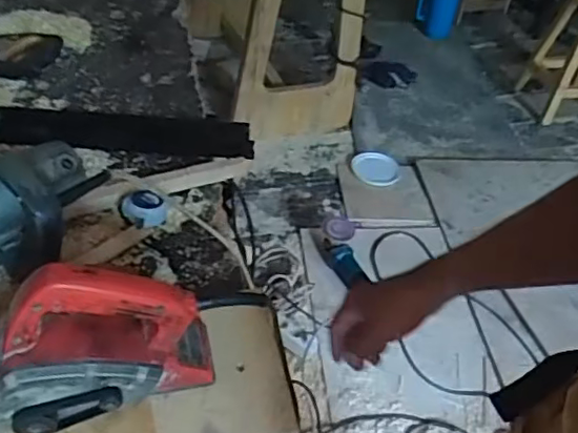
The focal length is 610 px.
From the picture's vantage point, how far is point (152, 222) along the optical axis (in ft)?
2.65

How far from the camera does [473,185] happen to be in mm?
2195

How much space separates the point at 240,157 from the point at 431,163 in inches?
58.46

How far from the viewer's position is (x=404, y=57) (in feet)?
9.25

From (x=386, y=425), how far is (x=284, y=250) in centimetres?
61.2

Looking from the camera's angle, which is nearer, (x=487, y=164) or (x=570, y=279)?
(x=570, y=279)

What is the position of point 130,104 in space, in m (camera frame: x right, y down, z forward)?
(-0.263, -0.186, 1.023)

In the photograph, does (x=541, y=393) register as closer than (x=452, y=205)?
Yes

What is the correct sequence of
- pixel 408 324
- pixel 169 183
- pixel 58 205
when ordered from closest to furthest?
pixel 408 324
pixel 58 205
pixel 169 183

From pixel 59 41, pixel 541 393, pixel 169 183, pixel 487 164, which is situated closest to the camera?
pixel 541 393

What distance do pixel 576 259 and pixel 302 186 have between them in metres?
1.67

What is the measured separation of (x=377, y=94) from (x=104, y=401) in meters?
2.20

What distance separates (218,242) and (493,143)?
1.87 metres

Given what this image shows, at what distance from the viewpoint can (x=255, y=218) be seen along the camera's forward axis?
6.571 feet

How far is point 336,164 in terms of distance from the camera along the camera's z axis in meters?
2.29

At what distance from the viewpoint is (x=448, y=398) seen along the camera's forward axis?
1.58 meters

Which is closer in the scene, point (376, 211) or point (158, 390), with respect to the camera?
point (158, 390)

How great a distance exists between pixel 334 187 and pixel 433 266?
1.57 m

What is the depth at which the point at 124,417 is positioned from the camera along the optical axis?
0.60 metres

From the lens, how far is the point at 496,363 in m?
1.68

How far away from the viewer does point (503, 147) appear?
2.40 metres

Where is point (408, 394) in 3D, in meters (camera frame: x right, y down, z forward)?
(0.305, 0.456, 1.574)

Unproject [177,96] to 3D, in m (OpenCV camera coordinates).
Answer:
(-0.190, -0.204, 1.043)
